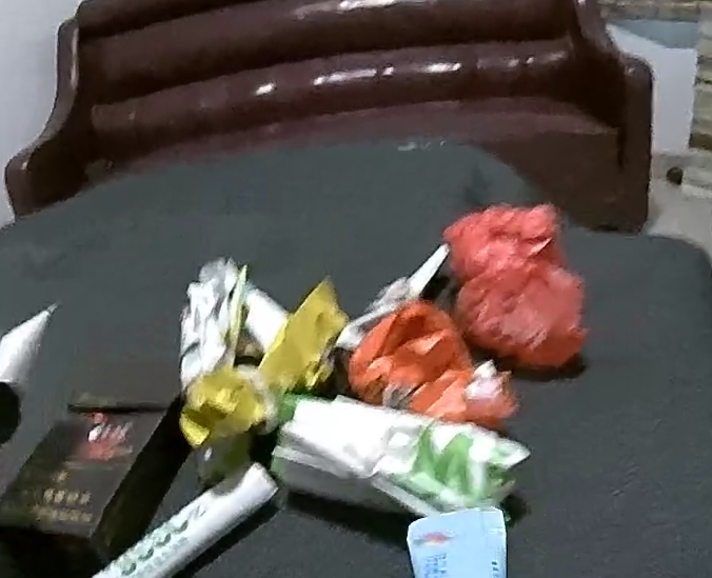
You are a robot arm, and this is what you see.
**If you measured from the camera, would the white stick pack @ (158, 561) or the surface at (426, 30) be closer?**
the white stick pack @ (158, 561)

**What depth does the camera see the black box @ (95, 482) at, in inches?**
7.2 inches

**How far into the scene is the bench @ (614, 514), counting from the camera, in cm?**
16.6 centimetres

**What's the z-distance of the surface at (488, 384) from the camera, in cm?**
19.3 centimetres

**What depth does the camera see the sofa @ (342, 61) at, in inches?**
82.9 inches

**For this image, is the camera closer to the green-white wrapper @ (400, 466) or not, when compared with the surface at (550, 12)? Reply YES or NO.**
YES

